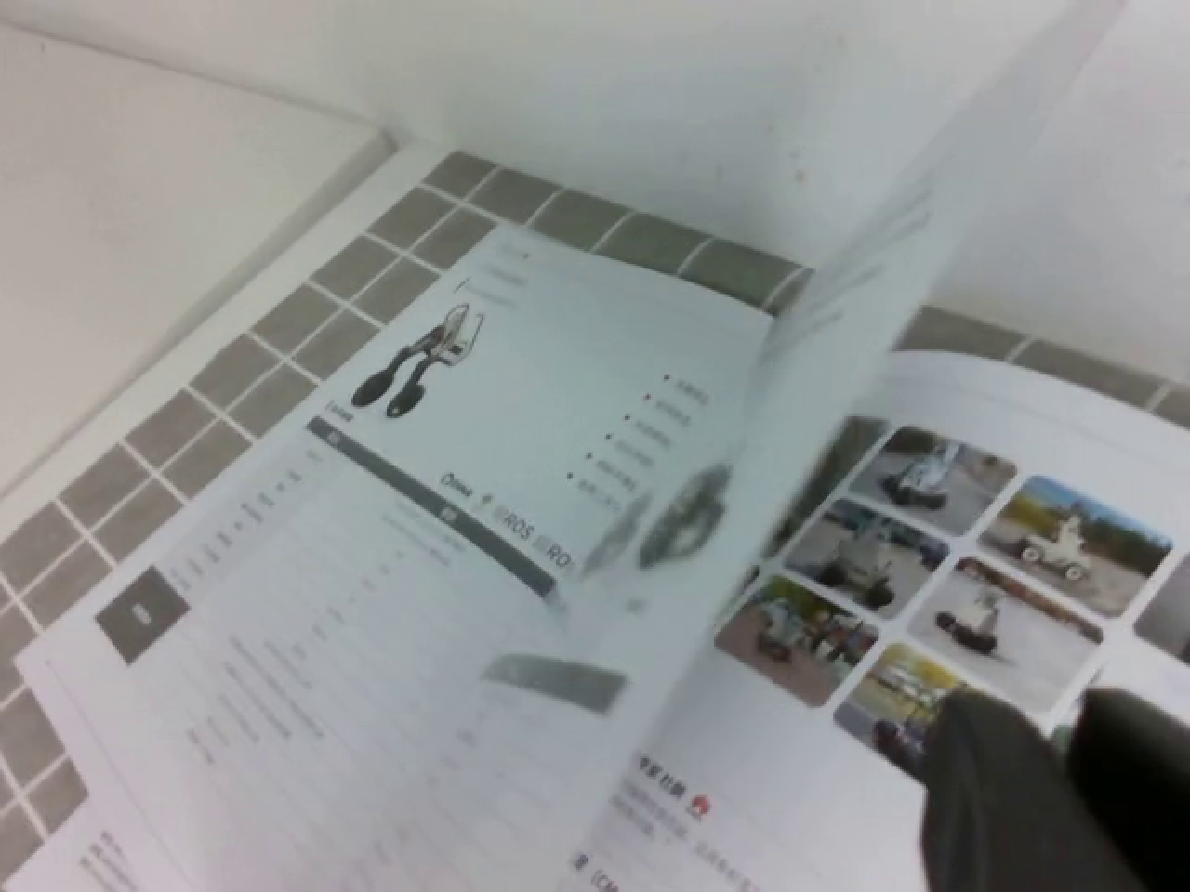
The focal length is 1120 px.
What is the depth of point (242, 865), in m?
0.359
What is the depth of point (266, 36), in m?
0.642
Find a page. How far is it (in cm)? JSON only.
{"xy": [986, 537], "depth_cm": 33.2}
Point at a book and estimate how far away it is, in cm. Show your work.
Location: (605, 590)
Opposite edges: (93, 796), (1111, 402)
Span in pixels = √((1111 − 93)² + (796 − 402)²) = 1092 px
Real span ≈ 36.6 cm
Distance = focal length × real span ÷ span in pixels = 1120 × 36.6 ÷ 1092 = 37.5 cm
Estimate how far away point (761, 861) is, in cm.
29.5
